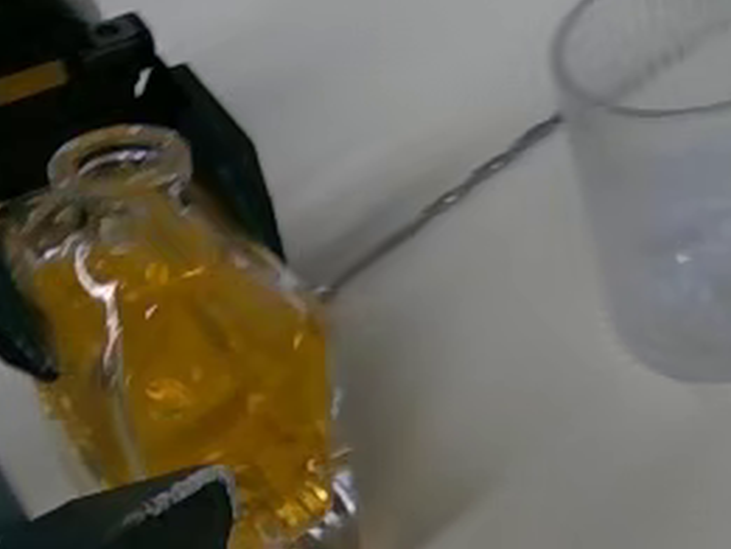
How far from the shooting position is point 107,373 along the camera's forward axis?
24.3 centimetres

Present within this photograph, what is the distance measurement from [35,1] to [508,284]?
161 millimetres

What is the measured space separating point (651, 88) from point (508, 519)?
126 millimetres

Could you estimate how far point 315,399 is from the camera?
0.255m

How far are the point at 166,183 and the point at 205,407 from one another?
51 mm

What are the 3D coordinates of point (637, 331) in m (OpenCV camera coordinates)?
(0.078, 0.016, 0.311)

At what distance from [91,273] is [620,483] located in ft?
0.480

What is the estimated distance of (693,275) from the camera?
0.923 ft

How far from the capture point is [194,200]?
0.866ft

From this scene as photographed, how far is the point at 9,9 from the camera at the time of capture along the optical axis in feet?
0.917

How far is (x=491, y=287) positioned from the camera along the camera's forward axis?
36.1 centimetres

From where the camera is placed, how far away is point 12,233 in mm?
257

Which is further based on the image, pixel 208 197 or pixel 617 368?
pixel 617 368

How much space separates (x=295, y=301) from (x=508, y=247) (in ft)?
0.447

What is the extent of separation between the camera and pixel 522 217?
1.251 feet

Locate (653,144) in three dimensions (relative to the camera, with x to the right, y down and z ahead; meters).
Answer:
(0.067, -0.030, 0.256)

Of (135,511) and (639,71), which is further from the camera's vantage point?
(639,71)

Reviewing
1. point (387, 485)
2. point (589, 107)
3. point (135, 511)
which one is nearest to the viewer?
point (135, 511)

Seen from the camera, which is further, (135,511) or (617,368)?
(617,368)

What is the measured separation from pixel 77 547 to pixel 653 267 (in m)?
0.230

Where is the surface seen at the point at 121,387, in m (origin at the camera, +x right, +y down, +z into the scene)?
(-0.051, 0.025, 0.242)

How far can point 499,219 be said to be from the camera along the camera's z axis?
0.383 m

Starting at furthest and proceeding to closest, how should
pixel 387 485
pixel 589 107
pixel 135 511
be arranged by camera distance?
1. pixel 387 485
2. pixel 589 107
3. pixel 135 511
